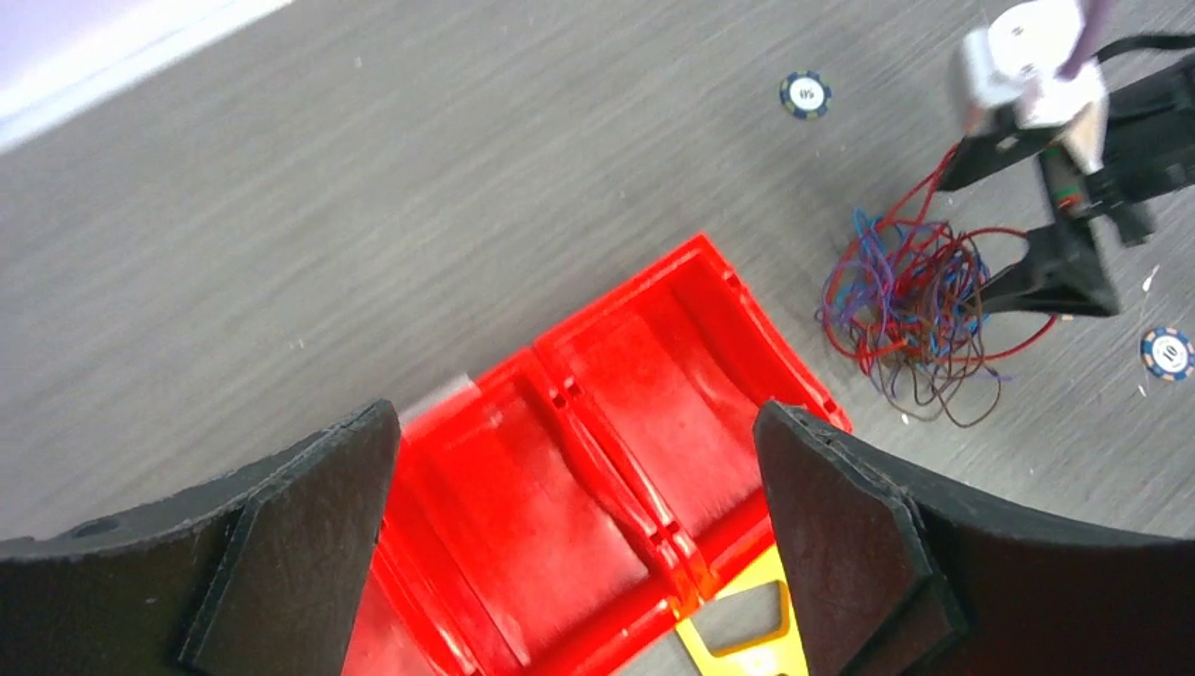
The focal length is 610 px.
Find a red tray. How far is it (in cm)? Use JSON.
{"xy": [574, 524], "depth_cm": 38.9}
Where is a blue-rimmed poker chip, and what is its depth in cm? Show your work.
Position in the image: (1167, 351)
Edge pixels: (1167, 327), (1167, 379)
Size in pixels = 379 - 327 = 52 px
Physical size ~ 4.0 cm
Depth = focal length * physical size / size in pixels = 610 * 4.0 / 52 = 46.9 cm
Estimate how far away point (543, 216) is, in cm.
43.1
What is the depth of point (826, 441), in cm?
11.4
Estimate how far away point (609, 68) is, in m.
0.459
